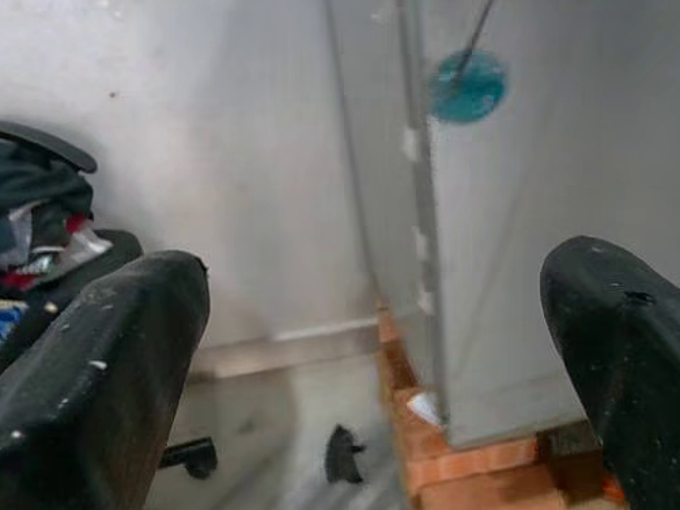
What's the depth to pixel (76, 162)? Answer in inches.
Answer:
approx. 34.2 inches
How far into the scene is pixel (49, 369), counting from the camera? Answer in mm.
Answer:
approx. 62 millimeters
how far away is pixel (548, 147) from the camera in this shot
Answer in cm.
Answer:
approx. 55.0 centimeters
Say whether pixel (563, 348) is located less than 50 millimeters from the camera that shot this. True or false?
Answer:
false
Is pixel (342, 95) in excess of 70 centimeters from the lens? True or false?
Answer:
true
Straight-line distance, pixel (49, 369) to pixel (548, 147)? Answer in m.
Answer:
approx. 0.557 meters
